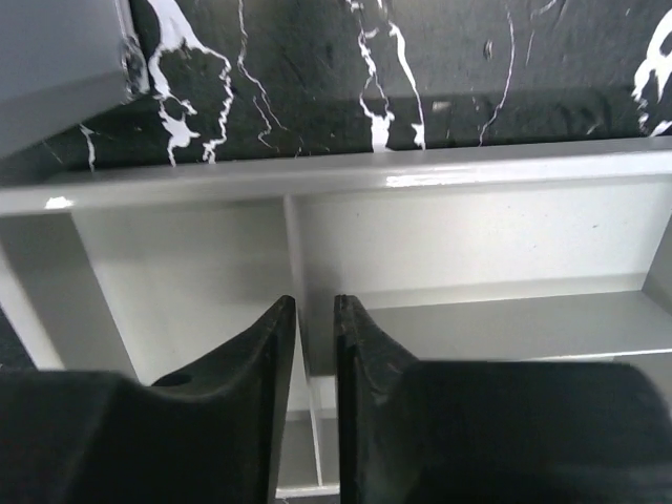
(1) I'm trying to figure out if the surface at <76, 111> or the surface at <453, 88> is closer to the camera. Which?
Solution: The surface at <76, 111>
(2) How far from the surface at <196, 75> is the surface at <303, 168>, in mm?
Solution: 44 mm
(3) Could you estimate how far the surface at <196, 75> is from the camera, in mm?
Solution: 123 mm
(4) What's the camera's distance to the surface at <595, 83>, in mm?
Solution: 130 mm
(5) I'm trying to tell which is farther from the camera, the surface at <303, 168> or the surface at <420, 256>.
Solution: The surface at <420, 256>
